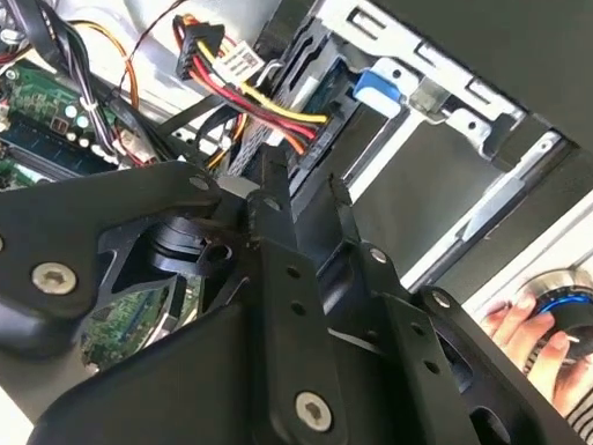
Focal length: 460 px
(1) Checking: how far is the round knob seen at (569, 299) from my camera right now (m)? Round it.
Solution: Roughly 0.41 m.
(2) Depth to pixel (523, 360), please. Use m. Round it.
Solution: Depth: 0.41 m.
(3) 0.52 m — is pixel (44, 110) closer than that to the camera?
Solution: Yes.
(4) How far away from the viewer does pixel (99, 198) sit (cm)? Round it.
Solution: Around 9 cm.
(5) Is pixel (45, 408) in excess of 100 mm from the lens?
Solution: No.
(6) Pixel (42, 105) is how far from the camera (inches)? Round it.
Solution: It's about 12 in away.
